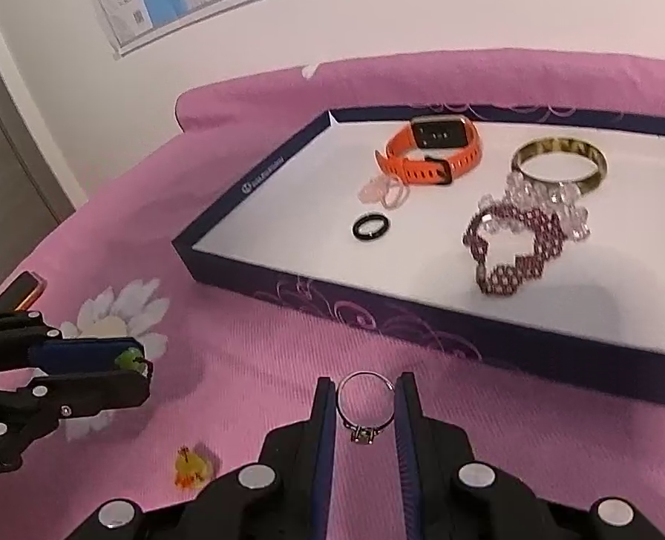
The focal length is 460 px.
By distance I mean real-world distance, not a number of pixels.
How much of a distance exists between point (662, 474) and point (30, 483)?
312 millimetres

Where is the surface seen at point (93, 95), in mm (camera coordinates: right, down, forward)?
(-544, -393, 871)

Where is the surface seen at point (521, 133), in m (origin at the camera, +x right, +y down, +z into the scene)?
(0.128, -0.094, 0.283)

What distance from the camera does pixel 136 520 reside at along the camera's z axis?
2.62 inches

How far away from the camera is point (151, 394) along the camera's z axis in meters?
0.229

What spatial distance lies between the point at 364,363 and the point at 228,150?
35.0 cm

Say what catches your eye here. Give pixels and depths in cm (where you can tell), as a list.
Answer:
- silver ring (365, 408)
- pink cloth (620, 434): 13.2 cm

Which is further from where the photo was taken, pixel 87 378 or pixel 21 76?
pixel 21 76

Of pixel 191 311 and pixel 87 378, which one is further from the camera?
pixel 191 311

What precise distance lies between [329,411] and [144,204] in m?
0.404

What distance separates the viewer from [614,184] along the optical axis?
0.230 m

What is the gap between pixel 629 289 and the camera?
17.6cm

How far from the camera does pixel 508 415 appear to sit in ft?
0.514

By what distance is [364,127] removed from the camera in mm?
364

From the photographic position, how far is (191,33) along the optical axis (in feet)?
1.855

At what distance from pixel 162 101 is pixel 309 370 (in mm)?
680

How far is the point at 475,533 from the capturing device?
0.218 ft

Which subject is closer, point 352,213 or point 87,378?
point 87,378
